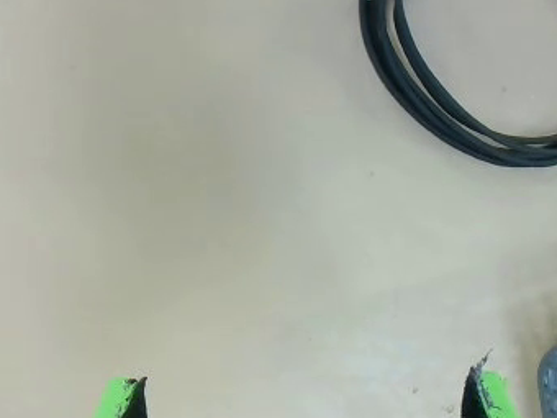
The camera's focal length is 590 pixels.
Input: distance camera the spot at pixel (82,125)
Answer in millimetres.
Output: 320 mm.
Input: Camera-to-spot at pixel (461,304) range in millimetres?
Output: 334 mm.
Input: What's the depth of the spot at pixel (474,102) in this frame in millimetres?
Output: 335 mm.
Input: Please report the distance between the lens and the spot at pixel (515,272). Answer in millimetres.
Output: 337 mm.
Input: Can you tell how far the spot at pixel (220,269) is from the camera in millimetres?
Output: 325 mm.
